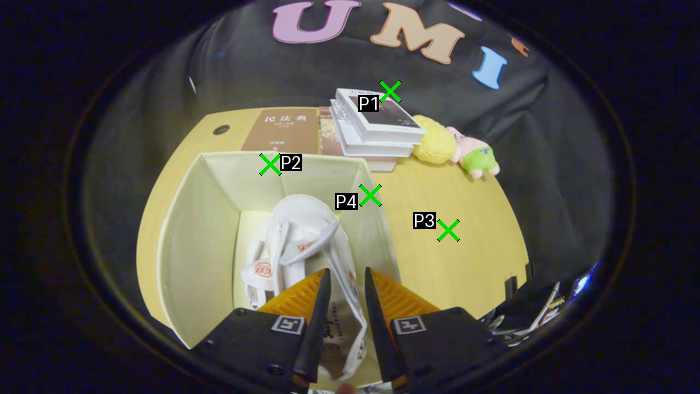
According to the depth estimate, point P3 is 384 mm from the camera.
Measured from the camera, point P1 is 612 mm away.
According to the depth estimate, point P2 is 183 mm from the camera.
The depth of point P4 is 176 mm.
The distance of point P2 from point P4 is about 118 mm.
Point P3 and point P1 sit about 667 mm from each other.
